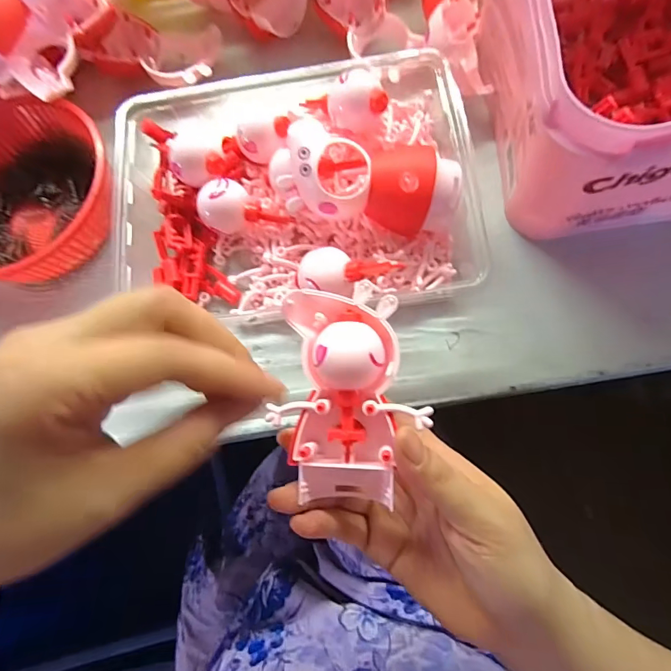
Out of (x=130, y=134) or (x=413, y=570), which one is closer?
(x=413, y=570)

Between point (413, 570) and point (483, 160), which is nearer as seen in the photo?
point (413, 570)

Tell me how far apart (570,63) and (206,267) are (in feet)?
0.92

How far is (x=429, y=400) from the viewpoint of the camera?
26.5 centimetres

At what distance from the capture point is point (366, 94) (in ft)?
0.81

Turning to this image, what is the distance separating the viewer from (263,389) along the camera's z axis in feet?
0.53

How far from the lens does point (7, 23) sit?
0.28 m

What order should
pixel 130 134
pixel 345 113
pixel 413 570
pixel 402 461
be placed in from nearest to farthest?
pixel 402 461
pixel 413 570
pixel 345 113
pixel 130 134

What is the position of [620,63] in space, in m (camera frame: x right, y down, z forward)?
(0.191, -0.183, 0.286)

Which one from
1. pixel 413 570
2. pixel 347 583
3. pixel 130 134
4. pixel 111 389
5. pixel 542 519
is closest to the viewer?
pixel 111 389

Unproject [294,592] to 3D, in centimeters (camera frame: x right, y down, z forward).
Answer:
(-3.7, 22.9, 38.0)

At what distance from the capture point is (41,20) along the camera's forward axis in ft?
0.97

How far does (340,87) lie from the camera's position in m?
0.25

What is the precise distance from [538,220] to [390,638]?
1.013ft

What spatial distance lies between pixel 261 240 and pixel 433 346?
13.4 centimetres

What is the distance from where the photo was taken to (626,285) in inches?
10.58

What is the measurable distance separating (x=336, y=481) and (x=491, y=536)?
7.5cm

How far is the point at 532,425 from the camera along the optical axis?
32.27 inches

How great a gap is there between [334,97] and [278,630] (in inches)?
16.23

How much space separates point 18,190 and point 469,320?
344mm

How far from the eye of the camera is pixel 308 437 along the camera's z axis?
8.32 inches

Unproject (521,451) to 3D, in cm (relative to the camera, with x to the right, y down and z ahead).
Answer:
(36.5, 22.8, 83.6)

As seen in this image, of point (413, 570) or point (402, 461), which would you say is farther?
point (413, 570)
